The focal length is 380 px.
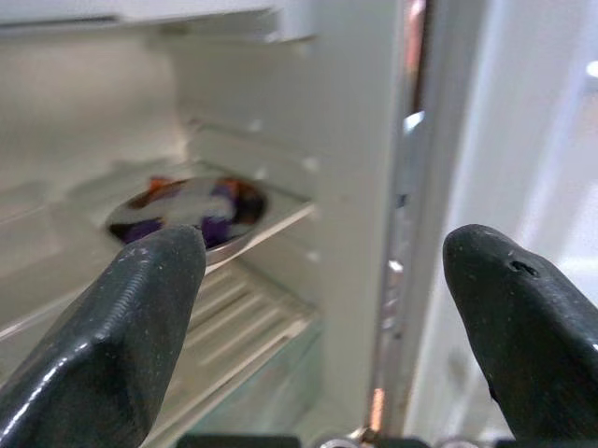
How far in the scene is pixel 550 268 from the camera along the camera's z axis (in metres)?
0.07

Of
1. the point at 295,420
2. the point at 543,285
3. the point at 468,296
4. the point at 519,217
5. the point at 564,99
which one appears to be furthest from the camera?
the point at 295,420

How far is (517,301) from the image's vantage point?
7.1 centimetres

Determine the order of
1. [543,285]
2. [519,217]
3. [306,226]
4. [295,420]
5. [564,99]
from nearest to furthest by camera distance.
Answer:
1. [543,285]
2. [564,99]
3. [519,217]
4. [306,226]
5. [295,420]

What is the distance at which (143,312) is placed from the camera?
0.216 ft

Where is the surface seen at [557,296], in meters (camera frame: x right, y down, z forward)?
(0.044, 0.012, 0.065)

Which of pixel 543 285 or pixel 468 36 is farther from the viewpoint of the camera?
pixel 468 36

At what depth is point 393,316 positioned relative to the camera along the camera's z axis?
0.47m

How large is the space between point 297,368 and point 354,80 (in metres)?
0.41

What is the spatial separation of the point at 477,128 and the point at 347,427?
540mm

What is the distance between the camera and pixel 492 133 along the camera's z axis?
0.28m

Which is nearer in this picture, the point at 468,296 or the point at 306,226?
the point at 468,296

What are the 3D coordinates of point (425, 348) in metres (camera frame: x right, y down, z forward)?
(0.148, 0.148, 0.455)

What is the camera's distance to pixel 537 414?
6.7cm

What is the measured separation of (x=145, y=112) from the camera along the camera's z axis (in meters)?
0.52

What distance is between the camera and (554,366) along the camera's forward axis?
0.06 m

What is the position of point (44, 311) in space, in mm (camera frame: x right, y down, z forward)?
(-176, 59, 261)

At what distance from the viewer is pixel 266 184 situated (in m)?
0.50

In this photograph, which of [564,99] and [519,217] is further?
[519,217]

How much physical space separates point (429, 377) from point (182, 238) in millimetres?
466

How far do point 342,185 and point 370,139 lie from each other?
0.07 meters

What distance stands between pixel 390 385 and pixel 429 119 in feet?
1.28

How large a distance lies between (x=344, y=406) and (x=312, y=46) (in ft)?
1.82
